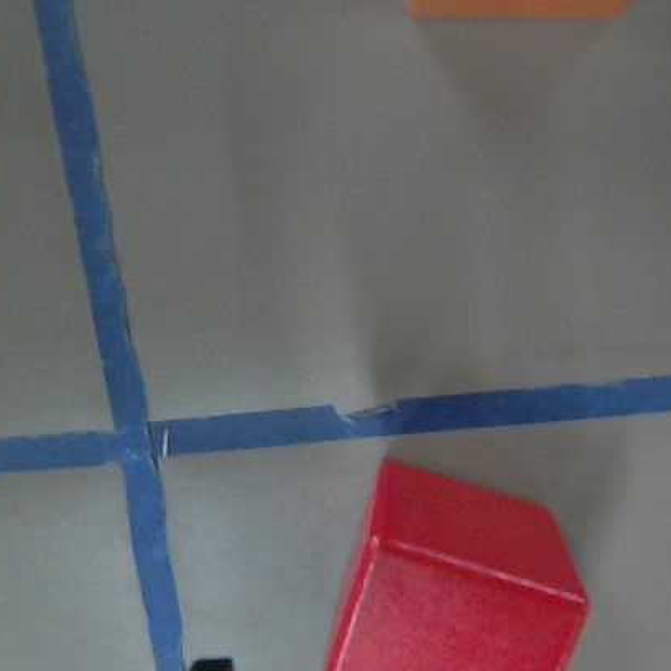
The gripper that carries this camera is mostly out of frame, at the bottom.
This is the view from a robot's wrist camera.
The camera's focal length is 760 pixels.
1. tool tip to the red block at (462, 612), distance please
12 mm
